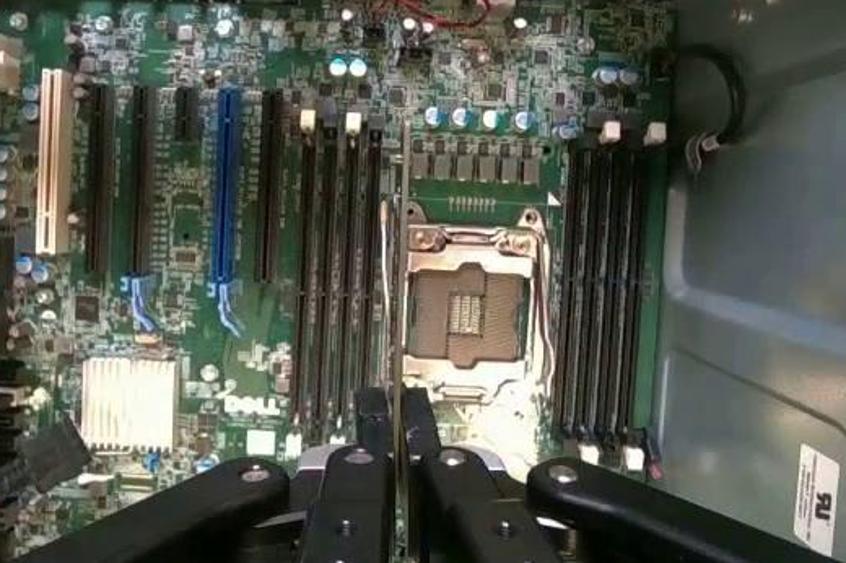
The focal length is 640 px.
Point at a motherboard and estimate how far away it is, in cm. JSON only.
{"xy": [264, 210], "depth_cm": 29.5}
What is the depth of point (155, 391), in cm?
30.0
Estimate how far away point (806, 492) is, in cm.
19.8
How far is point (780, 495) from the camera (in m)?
0.209
